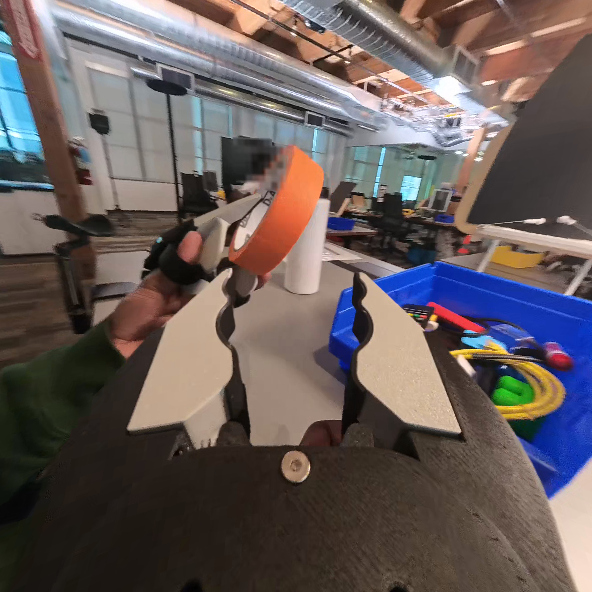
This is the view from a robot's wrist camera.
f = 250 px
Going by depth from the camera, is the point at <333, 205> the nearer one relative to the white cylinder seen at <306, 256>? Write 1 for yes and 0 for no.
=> 0
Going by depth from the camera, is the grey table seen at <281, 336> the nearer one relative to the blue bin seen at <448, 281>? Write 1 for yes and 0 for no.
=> 1
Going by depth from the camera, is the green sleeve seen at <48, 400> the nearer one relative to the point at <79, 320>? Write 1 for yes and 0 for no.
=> 1
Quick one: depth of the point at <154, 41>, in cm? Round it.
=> Depth: 378 cm.
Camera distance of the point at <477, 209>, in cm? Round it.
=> Maybe 55 cm.
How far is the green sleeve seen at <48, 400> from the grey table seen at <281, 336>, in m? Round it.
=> That's roughly 0.25 m.
